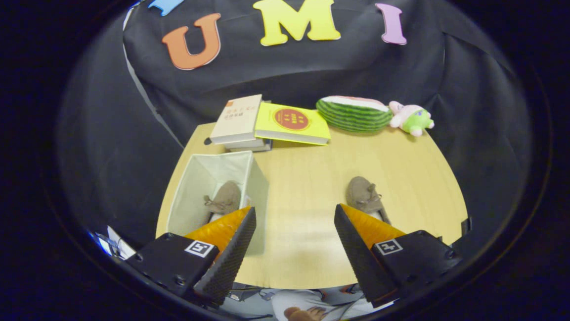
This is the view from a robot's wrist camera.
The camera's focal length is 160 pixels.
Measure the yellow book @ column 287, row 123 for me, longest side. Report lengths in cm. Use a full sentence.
The estimated length of the yellow book @ column 287, row 123 is 26 centimeters.
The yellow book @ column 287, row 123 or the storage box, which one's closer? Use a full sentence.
Of the yellow book @ column 287, row 123 and the storage box, the one nearer the lens is the storage box.
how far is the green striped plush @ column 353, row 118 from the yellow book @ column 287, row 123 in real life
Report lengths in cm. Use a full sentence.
The direct distance between the yellow book @ column 287, row 123 and the green striped plush @ column 353, row 118 works out to 23 centimeters.
